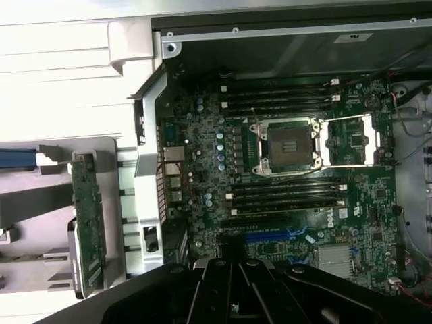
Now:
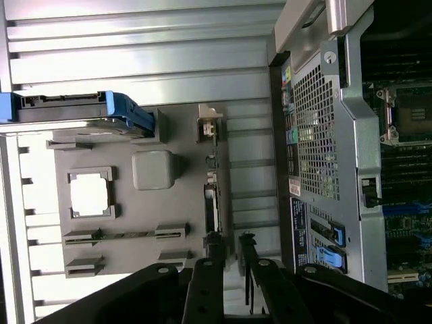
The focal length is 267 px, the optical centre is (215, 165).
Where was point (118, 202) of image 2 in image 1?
[16, 227]
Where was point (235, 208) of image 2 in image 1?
[125, 232]
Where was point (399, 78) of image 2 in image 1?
[272, 113]
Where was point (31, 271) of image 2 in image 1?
out of view
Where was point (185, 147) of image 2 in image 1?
hidden
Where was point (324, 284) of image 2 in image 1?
on the gripper
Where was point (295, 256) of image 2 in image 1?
hidden
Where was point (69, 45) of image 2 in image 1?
out of view
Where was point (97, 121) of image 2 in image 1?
out of view
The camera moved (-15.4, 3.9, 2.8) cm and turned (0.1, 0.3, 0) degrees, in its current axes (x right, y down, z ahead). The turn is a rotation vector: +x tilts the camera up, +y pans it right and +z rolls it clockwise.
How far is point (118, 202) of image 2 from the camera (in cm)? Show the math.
Same point in image 1: (16, 227)
Lens distortion: small
With the camera's turn undone = (16, 227) rotated by (-0.1, -0.3, 0) degrees = (14, 228)
Disparity in x = 14 - 118 = -104 px
Pixels from centre = 14 - 215 = -201 px
Depth = (focal length * move right - pixels from centre * move ahead) / disparity = (267 * (-15.4) - (-201) * 2.8) / (-104) = (-4111.8 - (-562.8)) / (-104) = -3549 / (-104) = 34.1 cm
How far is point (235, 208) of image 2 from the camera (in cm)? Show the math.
Same point in image 1: (125, 232)
Lens distortion: small
With the camera's turn undone = (125, 232) rotated by (-0.1, -0.3, 0) degrees = (123, 233)
Disparity in x = 123 - 235 = -112 px
Pixels from centre = 123 - 215 = -92 px
Depth = (focal length * move right - pixels from centre * move ahead) / disparity = (267 * (-15.4) - (-92) * 2.8) / (-112) = (-4111.8 - (-257.6)) / (-112) = -3854.2 / (-112) = 34.4 cm
